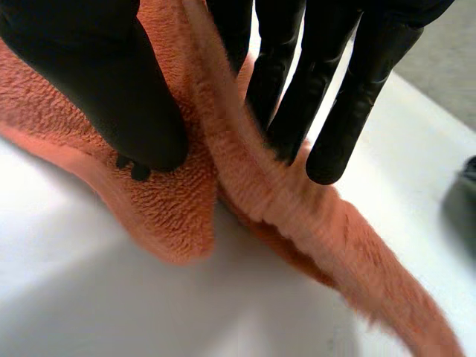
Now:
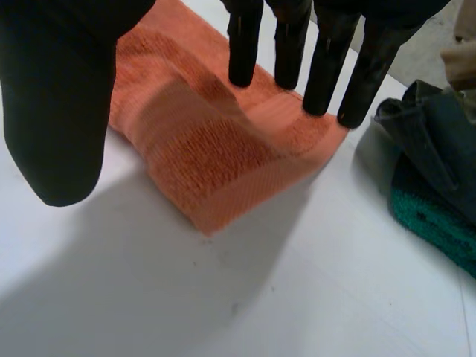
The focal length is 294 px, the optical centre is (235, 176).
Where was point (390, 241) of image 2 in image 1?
out of view
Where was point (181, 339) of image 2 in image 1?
out of view
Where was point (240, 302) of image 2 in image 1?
[338, 335]
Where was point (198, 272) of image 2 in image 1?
[300, 297]
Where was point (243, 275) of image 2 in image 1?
[339, 309]
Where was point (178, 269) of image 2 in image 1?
[282, 290]
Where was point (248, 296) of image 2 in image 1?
[344, 331]
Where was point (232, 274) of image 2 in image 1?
[329, 306]
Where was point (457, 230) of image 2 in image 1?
out of view
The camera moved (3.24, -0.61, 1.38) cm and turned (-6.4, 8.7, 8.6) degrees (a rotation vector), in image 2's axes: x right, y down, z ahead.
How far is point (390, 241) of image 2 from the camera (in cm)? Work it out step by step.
Match in image 1: out of view, so can't triangulate
Estimated depth ≈ 20.9 cm
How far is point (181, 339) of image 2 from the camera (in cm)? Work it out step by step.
Match in image 1: out of view, so can't triangulate
Estimated depth ≈ 11.2 cm
